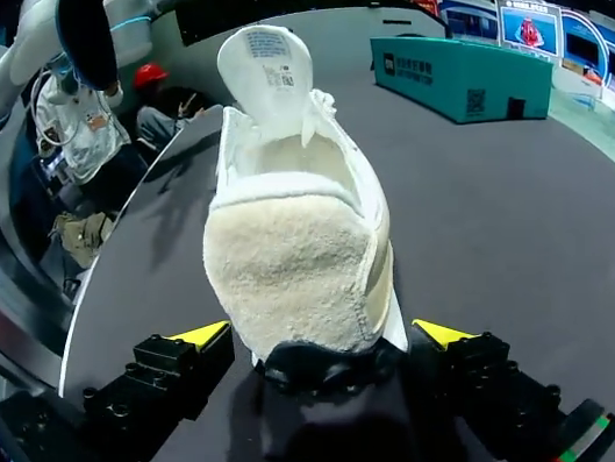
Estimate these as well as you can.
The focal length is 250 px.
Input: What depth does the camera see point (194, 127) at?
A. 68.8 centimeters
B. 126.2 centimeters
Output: A. 68.8 centimeters
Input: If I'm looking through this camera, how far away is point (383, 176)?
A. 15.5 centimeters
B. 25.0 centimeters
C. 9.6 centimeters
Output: B. 25.0 centimeters
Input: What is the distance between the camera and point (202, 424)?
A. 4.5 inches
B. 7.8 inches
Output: A. 4.5 inches
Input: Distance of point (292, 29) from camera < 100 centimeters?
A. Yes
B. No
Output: B. No
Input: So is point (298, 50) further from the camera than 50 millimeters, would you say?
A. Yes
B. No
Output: A. Yes
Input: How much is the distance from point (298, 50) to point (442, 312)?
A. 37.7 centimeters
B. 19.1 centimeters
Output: B. 19.1 centimeters
